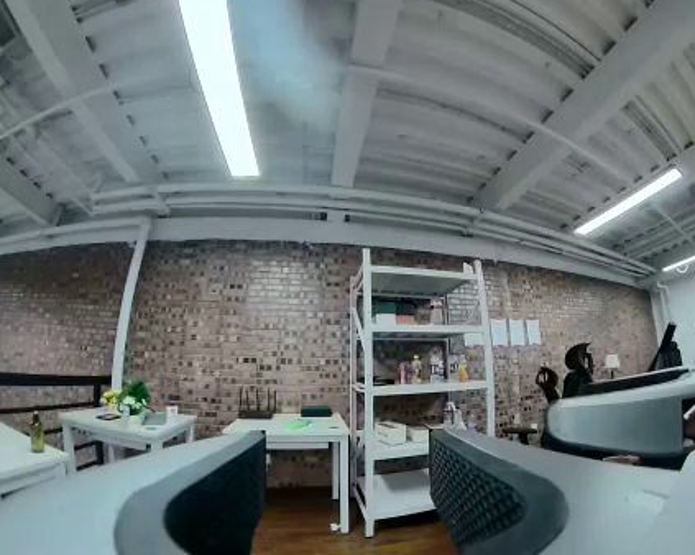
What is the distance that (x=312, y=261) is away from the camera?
7.671ft

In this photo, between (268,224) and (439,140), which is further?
(268,224)

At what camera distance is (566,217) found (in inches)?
112.24

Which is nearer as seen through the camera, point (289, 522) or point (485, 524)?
point (485, 524)

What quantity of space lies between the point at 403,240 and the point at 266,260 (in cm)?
139.7

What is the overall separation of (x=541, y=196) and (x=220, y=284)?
3636 millimetres

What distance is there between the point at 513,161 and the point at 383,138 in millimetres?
1237

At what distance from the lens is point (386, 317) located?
1.645 m

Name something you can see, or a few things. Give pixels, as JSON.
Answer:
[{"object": "small dark bottle", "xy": [35, 432]}]

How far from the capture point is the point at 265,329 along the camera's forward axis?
2.045 metres

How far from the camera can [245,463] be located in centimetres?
6.3

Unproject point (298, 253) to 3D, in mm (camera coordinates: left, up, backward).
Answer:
(463, 229, -2337)

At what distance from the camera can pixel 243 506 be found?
5.6 centimetres

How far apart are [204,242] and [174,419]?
5.125 feet

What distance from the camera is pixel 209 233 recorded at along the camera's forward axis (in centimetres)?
222.5

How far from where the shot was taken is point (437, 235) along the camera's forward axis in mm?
2732

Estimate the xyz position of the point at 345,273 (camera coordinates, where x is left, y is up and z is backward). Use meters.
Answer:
(0.016, 0.041, -2.367)

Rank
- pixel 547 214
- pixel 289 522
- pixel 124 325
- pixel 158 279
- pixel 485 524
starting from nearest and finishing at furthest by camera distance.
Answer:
1. pixel 485 524
2. pixel 289 522
3. pixel 124 325
4. pixel 158 279
5. pixel 547 214
